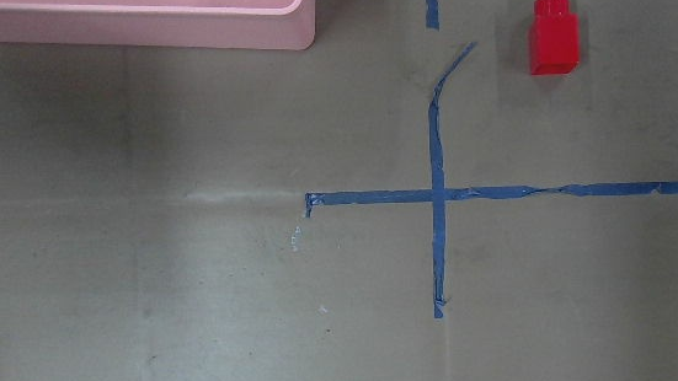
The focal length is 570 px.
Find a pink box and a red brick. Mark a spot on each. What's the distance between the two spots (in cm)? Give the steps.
Pink box: at (147, 28), depth ~ 40.8 cm
Red brick: at (553, 33), depth ~ 43.3 cm
Offset in the image plane ~ 29.9 cm
Depth offset = 43.3 - 40.8 = 2.5 cm
Total distance = sqrt(offset in the image plane**2 + depth offset**2) = sqrt(29.9**2 + 2.5**2) = 30.0 cm
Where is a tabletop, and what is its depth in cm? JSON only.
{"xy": [369, 368], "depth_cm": 47.8}
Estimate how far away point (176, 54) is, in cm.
46.9
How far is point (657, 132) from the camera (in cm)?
46.7
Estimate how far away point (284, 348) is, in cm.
47.9
